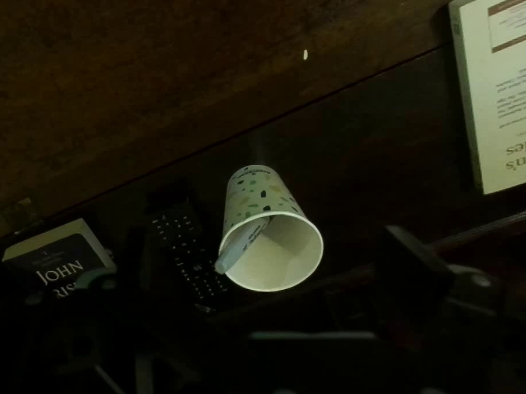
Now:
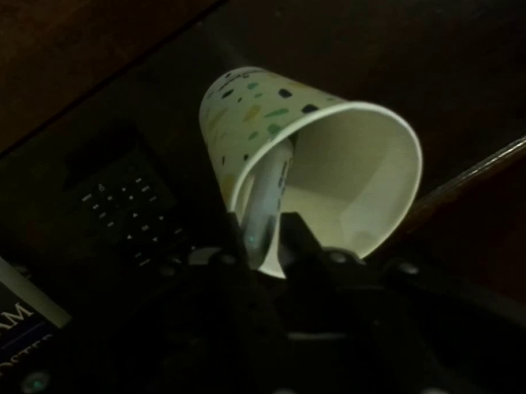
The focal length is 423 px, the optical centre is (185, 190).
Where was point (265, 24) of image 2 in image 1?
[274, 143]
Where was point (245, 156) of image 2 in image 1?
[232, 224]
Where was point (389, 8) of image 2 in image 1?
[354, 144]
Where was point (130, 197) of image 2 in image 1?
[179, 225]
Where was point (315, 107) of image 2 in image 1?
[269, 208]
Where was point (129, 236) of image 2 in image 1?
[174, 247]
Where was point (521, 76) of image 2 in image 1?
[452, 196]
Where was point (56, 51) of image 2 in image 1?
[154, 141]
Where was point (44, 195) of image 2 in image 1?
[132, 213]
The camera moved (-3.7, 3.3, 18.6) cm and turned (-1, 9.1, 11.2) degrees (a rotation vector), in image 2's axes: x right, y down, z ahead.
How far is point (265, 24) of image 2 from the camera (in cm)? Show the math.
Same point in image 1: (274, 143)
Lens distortion: small
Without the rotation = (274, 143) rotated by (1, -9.1, -11.2) degrees = (195, 127)
Shift in y = 127 - 24 = 103 px
Pixels from centre = 127 - 190 = -63 px
Depth = (focal length · move down - pixels from centre · move ahead) / shift = (423 · 3.3 - (-63) · 18.6) / 103 = (1395.9 - (-1171.8)) / 103 = 2567.7 / 103 = 24.9 cm
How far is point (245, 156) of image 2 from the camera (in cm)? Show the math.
Same point in image 1: (232, 224)
Lens distortion: small
Without the rotation = (232, 224) rotated by (1, -9.1, -11.2) degrees = (170, 213)
Shift in x = 170 - 245 = -75 px
Pixels from centre = 170 - 185 = -15 px
Depth = (focal length · move right - pixels from centre · move ahead) / shift = (423 · (-3.7) - (-15) · 18.6) / (-75) = (-1565.1 - (-279)) / (-75) = -1286.1 / (-75) = 17.1 cm
